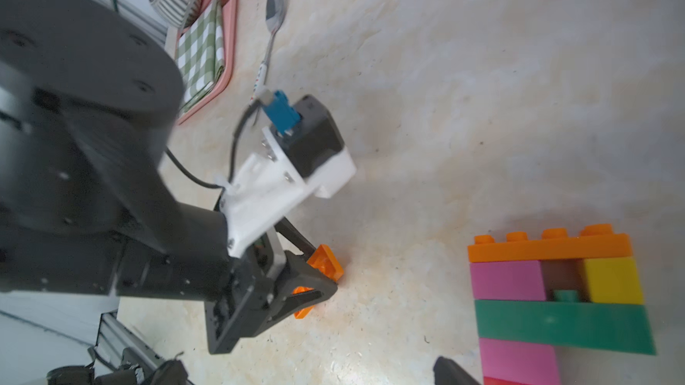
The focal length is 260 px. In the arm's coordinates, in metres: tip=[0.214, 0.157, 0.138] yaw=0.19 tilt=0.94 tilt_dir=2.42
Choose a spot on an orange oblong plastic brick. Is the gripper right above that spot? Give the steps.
Orange oblong plastic brick: pixel (597, 244)
Where the gripper would land: (423, 325)
Gap right in the picture ≈ 0.091 m
Gap up in the picture ≈ 0.046 m
Picture right, in the arm's axes = (cos(yaw), sin(yaw)) = (cos(0.19), sin(0.19)) = (0.982, 0.189)
Picture up, in the arm's axes = (-sin(yaw), cos(yaw)) = (-0.189, 0.982)
Move = gap right × picture right + gap up × picture up = 0.091 × (0.982, 0.189) + 0.046 × (-0.189, 0.982) = (0.081, 0.062) m
New position = tip + move = (0.214, 0.157) + (0.081, 0.062) = (0.295, 0.219) m
Distance to move = √(0.081² + 0.062²) = 0.102 m
Lined up (within 0.02 m)? 0.102 ≥ 0.02, so no
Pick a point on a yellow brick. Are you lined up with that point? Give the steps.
Yellow brick: pixel (609, 274)
Where the gripper would land: (423, 325)
Gap right in the picture ≈ 0.093 m
Gap up in the picture ≈ 0.032 m
Picture right, in the arm's axes = (cos(yaw), sin(yaw)) = (cos(0.19), sin(0.19)) = (0.982, 0.189)
Picture up, in the arm's axes = (-sin(yaw), cos(yaw)) = (-0.189, 0.982)
Move = gap right × picture right + gap up × picture up = 0.093 × (0.982, 0.189) + 0.032 × (-0.189, 0.982) = (0.085, 0.049) m
New position = tip + move = (0.214, 0.157) + (0.085, 0.049) = (0.299, 0.206) m
Distance to move = √(0.085² + 0.049²) = 0.098 m
Lined up (within 0.02 m)? 0.098 ≥ 0.02, so no
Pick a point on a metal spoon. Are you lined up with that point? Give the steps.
Metal spoon: pixel (274, 2)
Where the gripper would land: (423, 325)
Gap right in the picture ≈ -0.152 m
Gap up in the picture ≈ 0.369 m
Picture right, in the arm's axes = (cos(yaw), sin(yaw)) = (cos(0.19), sin(0.19)) = (0.982, 0.189)
Picture up, in the arm's axes = (-sin(yaw), cos(yaw)) = (-0.189, 0.982)
Move = gap right × picture right + gap up × picture up = -0.152 × (0.982, 0.189) + 0.369 × (-0.189, 0.982) = (-0.219, 0.334) m
New position = tip + move = (0.214, 0.157) + (-0.219, 0.334) = (-0.005, 0.491) m
Distance to move = √((-0.219)² + 0.334²) = 0.399 m
Lined up (within 0.02 m)? 0.399 ≥ 0.02, so no
